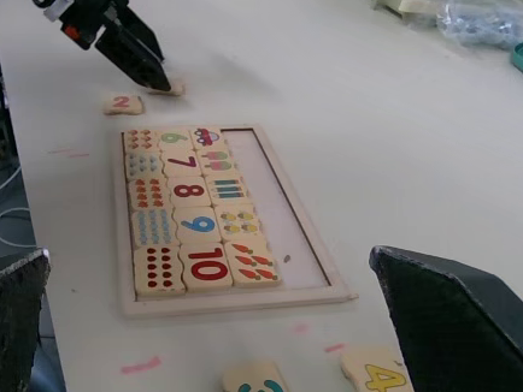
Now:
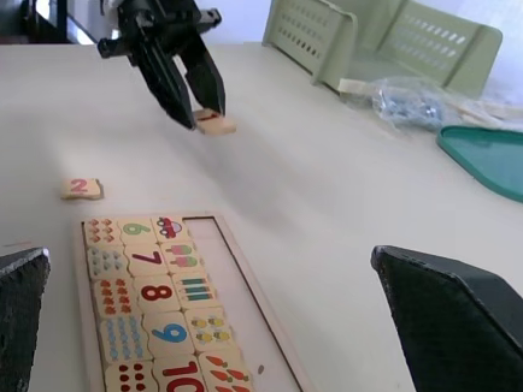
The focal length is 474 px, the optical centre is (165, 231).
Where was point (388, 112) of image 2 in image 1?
[454, 29]
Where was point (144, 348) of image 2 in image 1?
[172, 235]
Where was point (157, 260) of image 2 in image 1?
[192, 164]
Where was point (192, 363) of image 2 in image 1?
[217, 249]
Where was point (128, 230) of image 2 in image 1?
[166, 138]
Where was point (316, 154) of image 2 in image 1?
[368, 73]
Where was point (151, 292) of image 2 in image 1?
[183, 190]
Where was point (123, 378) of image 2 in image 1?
[150, 258]
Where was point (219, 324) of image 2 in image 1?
[249, 218]
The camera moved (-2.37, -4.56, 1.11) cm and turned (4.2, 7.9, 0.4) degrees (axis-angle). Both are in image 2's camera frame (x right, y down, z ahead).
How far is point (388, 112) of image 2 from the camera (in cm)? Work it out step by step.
In image 1: (454, 29)
Lens distortion: too large to triangulate
Depth by eye ≈ 60.5 cm
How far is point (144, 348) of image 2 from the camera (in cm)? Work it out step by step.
In image 1: (172, 235)
Lens distortion: small
Corrected for the turn = (172, 235) rotated by (-4.2, -7.9, -0.4) degrees = (106, 270)
Disparity in y = 270 - 348 = -78 px
Pixels from centre = 270 - 231 = 39 px
Depth = (focal length * move down - pixels from centre * move ahead) / disparity = (474 * (-4.56) - 39 * 1.11) / (-78) = (-2161.44 - 43.29) / (-78) = -2204.73 / (-78) = 28.3 cm
